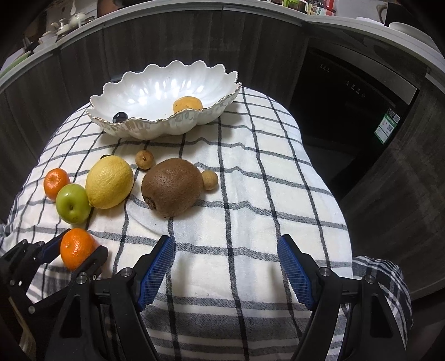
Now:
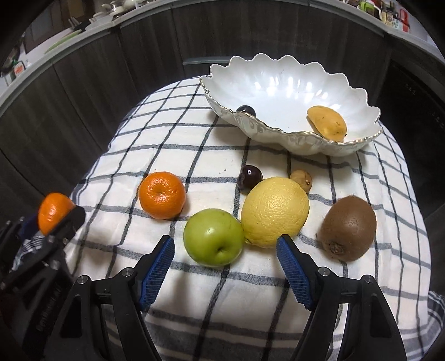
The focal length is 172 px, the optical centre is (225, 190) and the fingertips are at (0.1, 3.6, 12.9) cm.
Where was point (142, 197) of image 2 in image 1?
[45, 187]
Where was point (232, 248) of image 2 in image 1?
[76, 206]
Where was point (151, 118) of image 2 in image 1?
[66, 134]
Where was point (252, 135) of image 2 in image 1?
[117, 134]
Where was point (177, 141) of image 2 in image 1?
[77, 149]
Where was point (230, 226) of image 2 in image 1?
[74, 191]
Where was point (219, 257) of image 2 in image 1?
[71, 214]
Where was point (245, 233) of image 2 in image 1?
[87, 197]
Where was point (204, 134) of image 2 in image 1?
[93, 141]
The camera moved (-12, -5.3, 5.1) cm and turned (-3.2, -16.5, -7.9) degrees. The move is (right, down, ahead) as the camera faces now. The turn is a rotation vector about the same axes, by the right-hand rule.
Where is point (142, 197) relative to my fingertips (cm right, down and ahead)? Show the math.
Match in image 1: (45, 187)
Lens distortion: too large to triangulate
Depth by eye ≈ 14.7 cm
Right of the camera ≈ -7.7 cm
Down from the camera ≈ 0.7 cm
Offset = (right, down, depth) - fingertips = (-7.7, 0.7, 14.7) - (0.1, 3.6, 12.9) = (-7.8, -2.9, 1.8) cm
Between the fingers? no
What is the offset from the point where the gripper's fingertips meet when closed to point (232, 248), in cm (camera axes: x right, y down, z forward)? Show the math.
Match in image 1: (76, 206)
Lens distortion: too large to triangulate
Depth by eye ≈ 12.2 cm
Right of the camera ≈ 0.5 cm
Down from the camera ≈ 4.3 cm
Offset = (right, down, depth) - fingertips = (0.5, 4.3, 12.2) - (0.1, 3.6, 12.9) = (0.4, 0.7, -0.7) cm
Between the fingers? yes
